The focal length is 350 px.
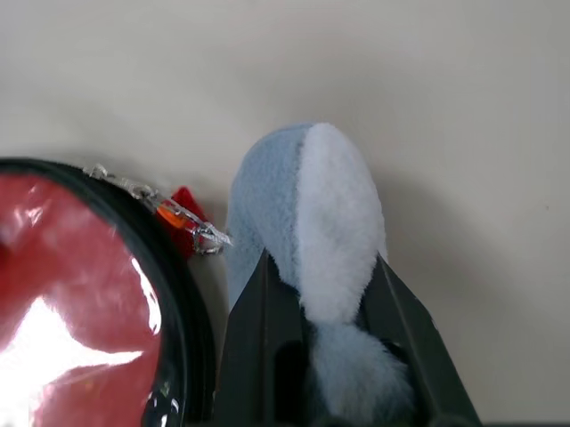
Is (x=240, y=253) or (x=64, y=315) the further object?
(x=64, y=315)

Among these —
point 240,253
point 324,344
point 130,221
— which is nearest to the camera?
point 324,344

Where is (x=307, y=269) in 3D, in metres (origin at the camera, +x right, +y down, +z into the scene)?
(0.005, 0.010, 0.064)

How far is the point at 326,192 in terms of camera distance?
0.070 m

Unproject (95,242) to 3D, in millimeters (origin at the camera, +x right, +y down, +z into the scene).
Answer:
(-73, 11, 139)

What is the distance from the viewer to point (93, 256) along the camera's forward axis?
13.8 cm

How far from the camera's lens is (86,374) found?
0.137 m

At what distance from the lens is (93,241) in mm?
139

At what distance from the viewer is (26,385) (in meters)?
0.142

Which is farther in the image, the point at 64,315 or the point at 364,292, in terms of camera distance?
the point at 64,315

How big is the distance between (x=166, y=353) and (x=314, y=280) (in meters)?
0.090

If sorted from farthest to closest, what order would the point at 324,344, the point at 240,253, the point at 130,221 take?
the point at 130,221 > the point at 240,253 > the point at 324,344

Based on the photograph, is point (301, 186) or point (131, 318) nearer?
point (301, 186)

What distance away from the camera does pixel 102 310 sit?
5.38 inches

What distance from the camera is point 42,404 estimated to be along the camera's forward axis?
0.458ft

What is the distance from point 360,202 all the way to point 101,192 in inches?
4.38

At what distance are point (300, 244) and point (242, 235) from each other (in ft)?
0.109

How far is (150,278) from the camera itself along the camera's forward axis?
13.1 centimetres

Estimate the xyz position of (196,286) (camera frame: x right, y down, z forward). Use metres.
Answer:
(-0.033, 0.029, 0.139)

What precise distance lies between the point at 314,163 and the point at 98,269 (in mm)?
107

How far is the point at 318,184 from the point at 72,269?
11.8cm

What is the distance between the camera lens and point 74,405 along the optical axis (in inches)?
5.38

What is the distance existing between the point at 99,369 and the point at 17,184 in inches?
3.25
